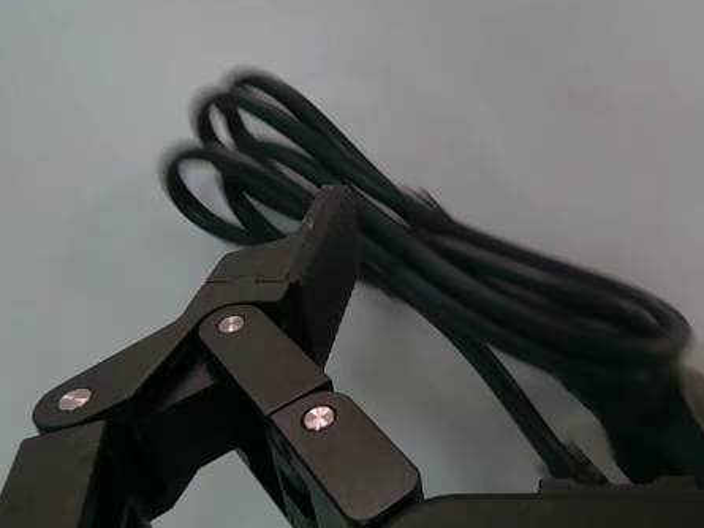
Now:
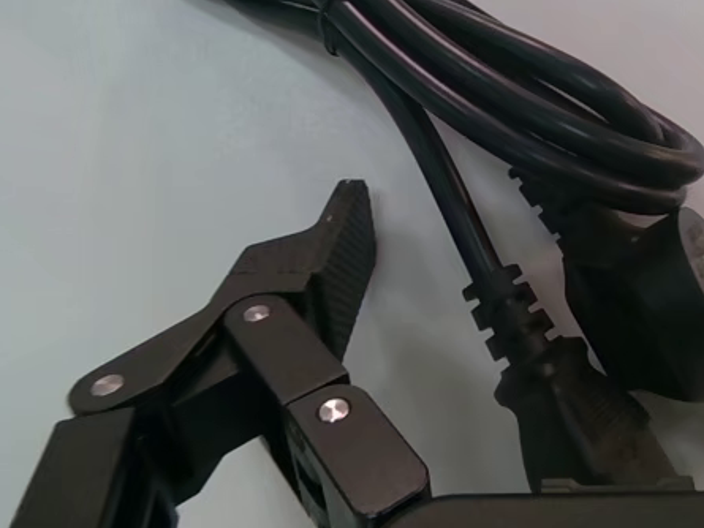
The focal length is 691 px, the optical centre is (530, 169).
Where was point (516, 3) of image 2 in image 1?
[518, 241]
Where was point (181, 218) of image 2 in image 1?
hidden
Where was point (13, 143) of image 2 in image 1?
hidden
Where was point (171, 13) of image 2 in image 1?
hidden
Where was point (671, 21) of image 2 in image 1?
[641, 242]
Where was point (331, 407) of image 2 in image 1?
on the gripper
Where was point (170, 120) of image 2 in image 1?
hidden
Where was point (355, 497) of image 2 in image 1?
on the gripper
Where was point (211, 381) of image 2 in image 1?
on the gripper
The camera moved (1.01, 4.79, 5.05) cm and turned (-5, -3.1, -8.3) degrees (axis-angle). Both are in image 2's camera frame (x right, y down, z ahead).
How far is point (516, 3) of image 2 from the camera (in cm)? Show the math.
Same point in image 1: (518, 241)
Lens distortion: small
Without the rotation = (518, 241) rotated by (5, 3.1, 8.3) degrees = (549, 181)
Parallax in y = 181 - 3 = 178 px
Pixels from centre = 181 - 169 = 12 px
Depth = (focal length * move down - pixels from centre * move ahead) / parallax = (691 * 4.79 - 12 * 5.05) / 178 = (3309.89 - 60.6) / 178 = 3249.29 / 178 = 18.3 cm
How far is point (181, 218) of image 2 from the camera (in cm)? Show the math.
Same point in image 1: hidden, so can't triangulate
Depth: about 17.4 cm
